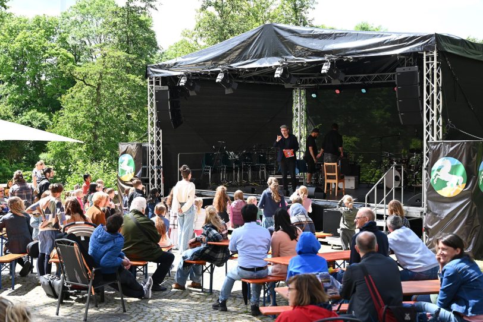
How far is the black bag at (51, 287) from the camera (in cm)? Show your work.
Endpoints: (50, 274), (50, 297)
Actual span ≈ 25.9 cm
Span in pixels = 297 - 274 = 23 px
Focal length ≈ 590 px
Distance from the camera = focal length × actual span / span in pixels = 590 × 25.9 / 23 = 664.4 cm
